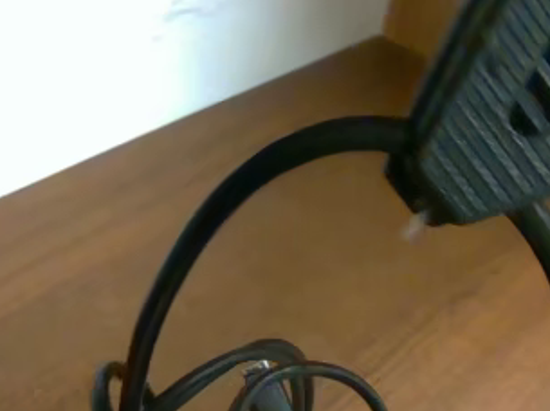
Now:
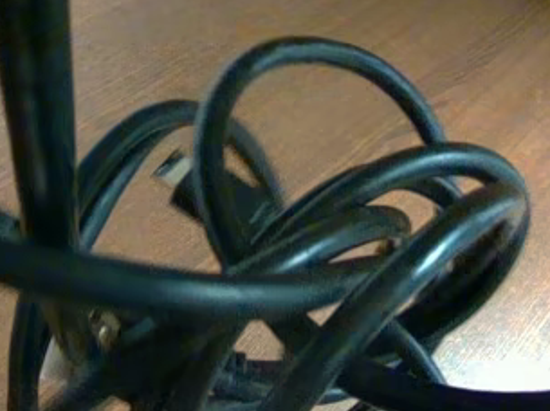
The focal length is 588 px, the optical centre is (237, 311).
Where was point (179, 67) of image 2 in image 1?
[257, 251]
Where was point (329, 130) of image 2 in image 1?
[390, 299]
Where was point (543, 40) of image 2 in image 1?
out of view
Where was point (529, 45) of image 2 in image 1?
out of view
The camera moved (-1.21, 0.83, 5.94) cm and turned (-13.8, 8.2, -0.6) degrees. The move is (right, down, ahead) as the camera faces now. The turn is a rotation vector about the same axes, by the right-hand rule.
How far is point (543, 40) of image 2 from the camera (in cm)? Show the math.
Match in image 1: out of view, so can't triangulate
Depth by eye ≈ 64.3 cm
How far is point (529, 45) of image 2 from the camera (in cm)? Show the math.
Match in image 1: out of view, so can't triangulate
Depth by eye ≈ 63.4 cm
